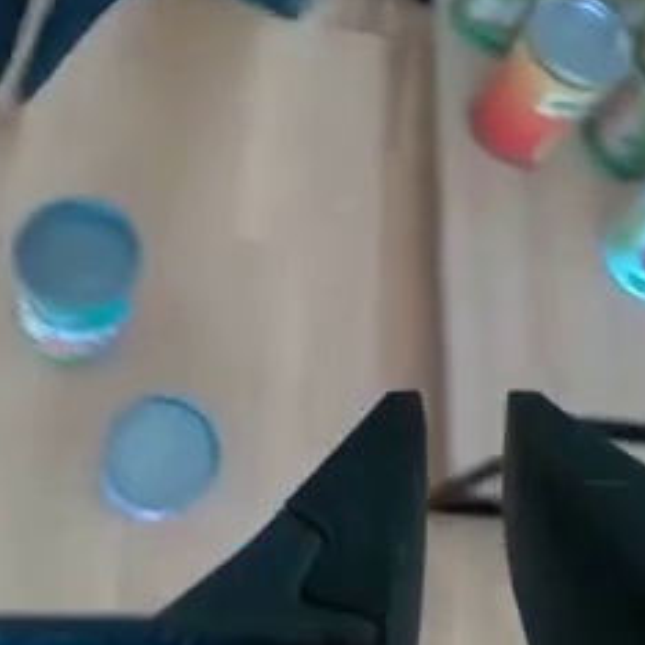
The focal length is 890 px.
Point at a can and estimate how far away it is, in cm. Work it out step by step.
Location: (569, 59)
Opposite edges: (478, 142), (611, 10)
Apparent size = √((611 − 478)² + (142 − 10)²) = 187 px
True size ≈ 11.7 cm
Depth = focal length × true size / apparent size = 890 × 11.7 / 187 = 55.7 cm
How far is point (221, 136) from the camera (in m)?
0.607
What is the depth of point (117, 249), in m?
0.458
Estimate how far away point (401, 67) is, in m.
0.678
